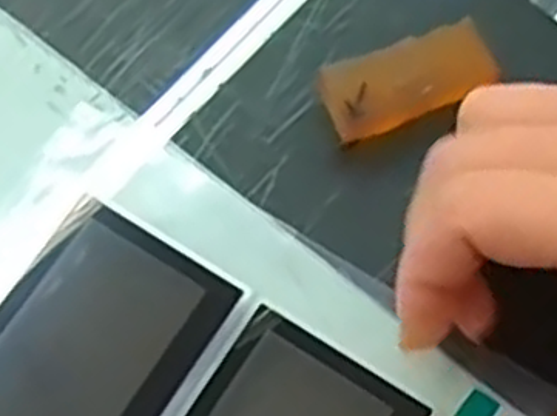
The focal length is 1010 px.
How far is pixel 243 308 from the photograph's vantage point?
0.876ft

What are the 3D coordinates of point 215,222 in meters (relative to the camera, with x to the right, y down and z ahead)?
(-0.018, 0.004, 0.280)

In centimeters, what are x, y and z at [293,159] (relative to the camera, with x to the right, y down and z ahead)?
(0.4, -1.4, 28.8)

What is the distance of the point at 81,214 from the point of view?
275 mm

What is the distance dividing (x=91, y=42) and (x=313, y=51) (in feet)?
0.219

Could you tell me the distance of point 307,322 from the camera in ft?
0.887

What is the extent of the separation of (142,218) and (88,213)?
0.015 metres

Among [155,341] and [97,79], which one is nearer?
[155,341]

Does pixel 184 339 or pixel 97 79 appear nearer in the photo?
pixel 184 339

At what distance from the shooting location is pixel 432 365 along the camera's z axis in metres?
0.270

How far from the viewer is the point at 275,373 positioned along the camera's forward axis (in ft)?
0.866

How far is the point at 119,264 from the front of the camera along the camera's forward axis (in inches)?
10.67

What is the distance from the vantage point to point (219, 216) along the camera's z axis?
0.281m

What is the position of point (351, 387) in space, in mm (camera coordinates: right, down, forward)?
(19, 47, 263)

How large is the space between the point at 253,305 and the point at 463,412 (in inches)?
2.37

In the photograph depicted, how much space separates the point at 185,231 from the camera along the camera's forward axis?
27.6cm

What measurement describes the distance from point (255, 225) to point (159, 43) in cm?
6.5

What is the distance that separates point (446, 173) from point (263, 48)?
76mm

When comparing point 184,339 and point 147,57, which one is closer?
point 184,339

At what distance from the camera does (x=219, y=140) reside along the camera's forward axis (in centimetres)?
29.2
